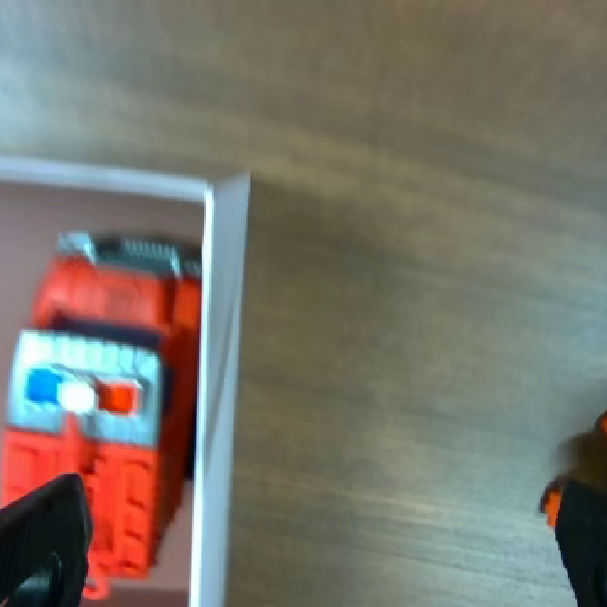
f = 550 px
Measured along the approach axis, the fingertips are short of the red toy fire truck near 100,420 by 5 cm.
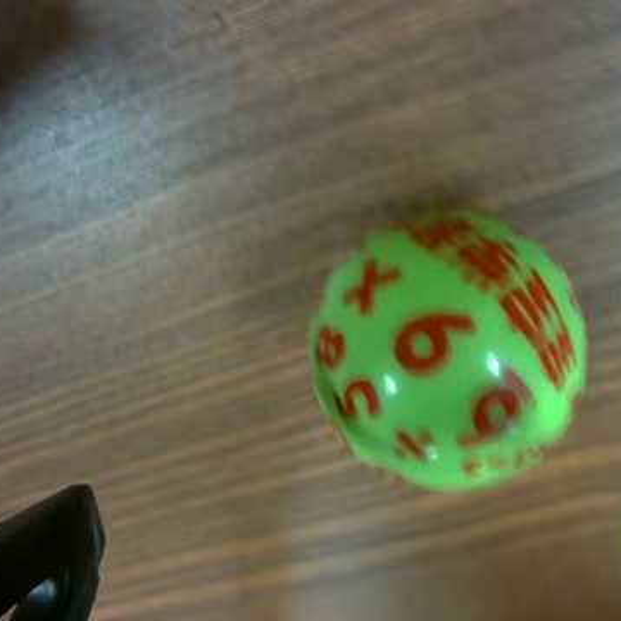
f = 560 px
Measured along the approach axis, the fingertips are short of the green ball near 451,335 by 2 cm.
